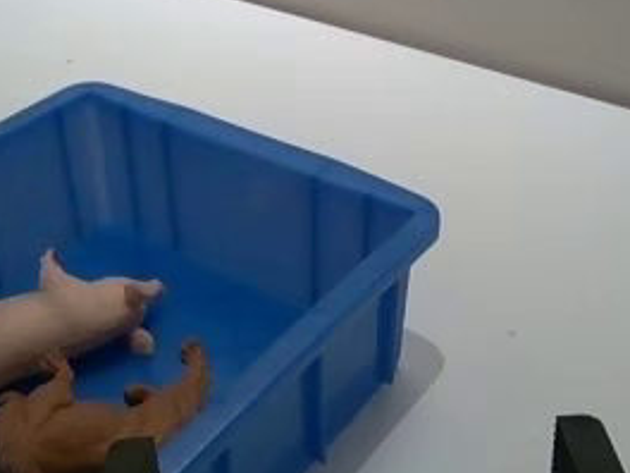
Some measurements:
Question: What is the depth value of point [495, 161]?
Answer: 50 cm

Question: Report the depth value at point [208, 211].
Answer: 39 cm

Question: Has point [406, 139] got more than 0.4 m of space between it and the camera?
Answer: yes

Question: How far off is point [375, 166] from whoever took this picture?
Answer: 49 cm

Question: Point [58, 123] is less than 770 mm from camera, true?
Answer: yes

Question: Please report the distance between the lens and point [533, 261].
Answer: 43 cm

